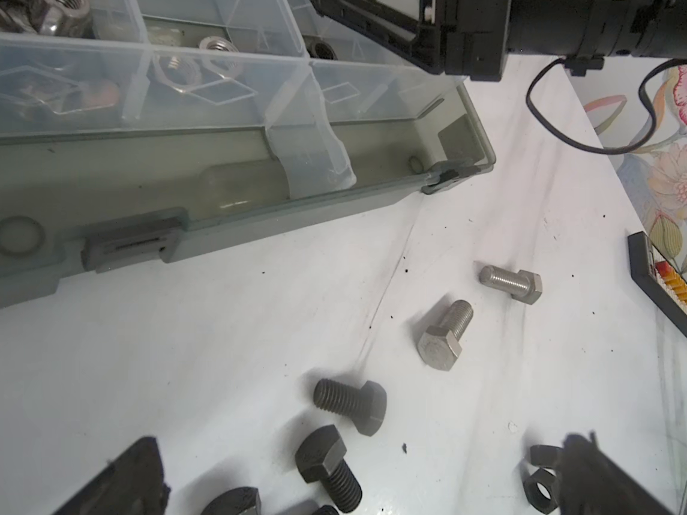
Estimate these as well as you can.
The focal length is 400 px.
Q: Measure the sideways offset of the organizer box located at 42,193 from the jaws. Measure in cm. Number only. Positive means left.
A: 12.7
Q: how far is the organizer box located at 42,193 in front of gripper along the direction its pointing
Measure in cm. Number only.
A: 9.2
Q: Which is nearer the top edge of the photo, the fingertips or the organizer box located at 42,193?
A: the organizer box located at 42,193
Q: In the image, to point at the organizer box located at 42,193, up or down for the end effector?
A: up
